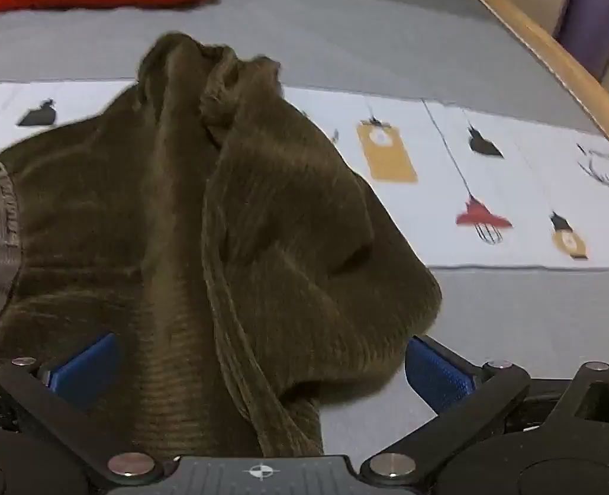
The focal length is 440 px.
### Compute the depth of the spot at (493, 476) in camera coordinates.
The camera depth at the spot at (493, 476) is 5.4 cm.

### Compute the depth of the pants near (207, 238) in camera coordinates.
The camera depth at the pants near (207, 238) is 28.5 cm.

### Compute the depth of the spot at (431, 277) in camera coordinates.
The camera depth at the spot at (431, 277) is 38.8 cm.

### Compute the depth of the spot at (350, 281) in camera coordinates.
The camera depth at the spot at (350, 281) is 38.1 cm.

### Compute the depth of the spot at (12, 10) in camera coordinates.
The camera depth at the spot at (12, 10) is 69.9 cm.

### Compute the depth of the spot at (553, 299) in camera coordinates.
The camera depth at the spot at (553, 299) is 43.2 cm.

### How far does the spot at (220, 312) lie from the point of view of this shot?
The distance from the camera to the spot at (220, 312) is 25.6 cm.

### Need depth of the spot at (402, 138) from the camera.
The spot at (402, 138) appears at a camera distance of 57.2 cm.

